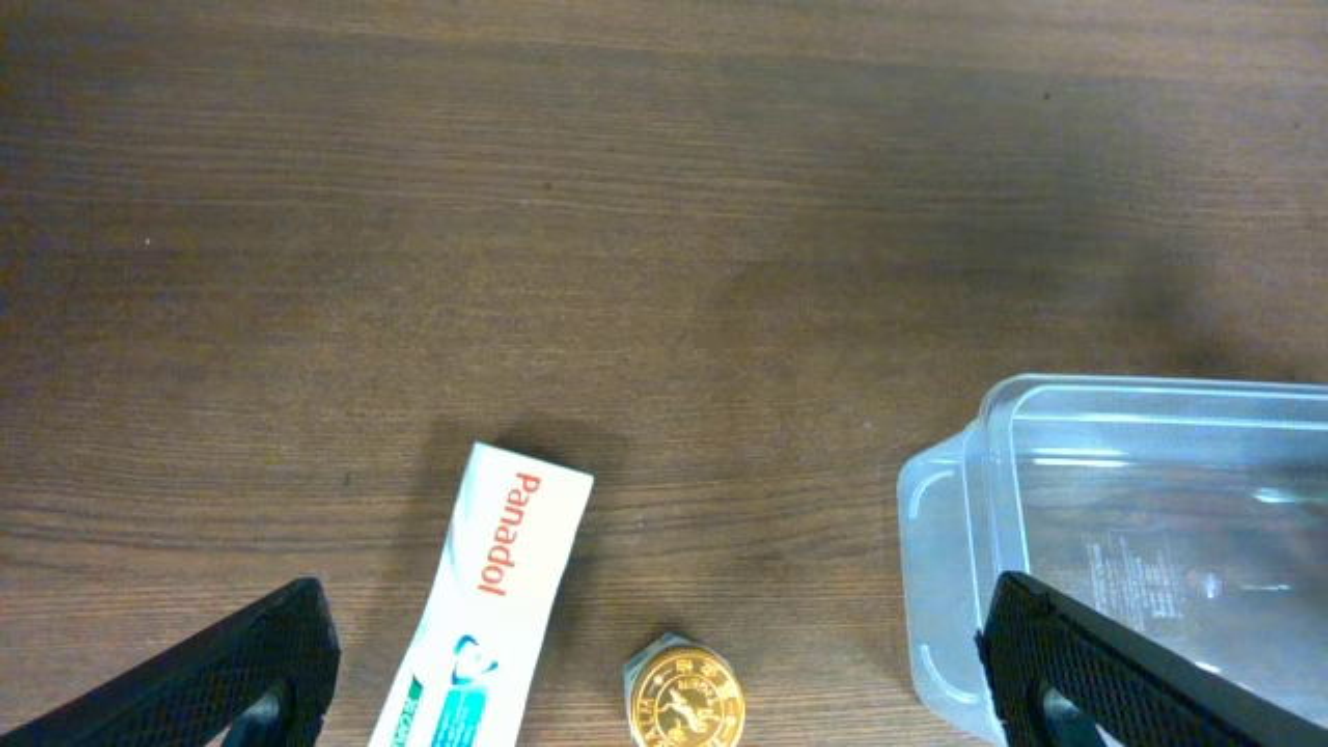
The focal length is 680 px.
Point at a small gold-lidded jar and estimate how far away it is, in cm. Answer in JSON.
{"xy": [681, 696], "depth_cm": 22.9}
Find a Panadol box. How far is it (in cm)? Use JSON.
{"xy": [492, 598], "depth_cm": 25.0}
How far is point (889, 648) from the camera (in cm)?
29.0
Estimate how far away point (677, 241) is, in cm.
34.1
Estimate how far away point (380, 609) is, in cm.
27.4
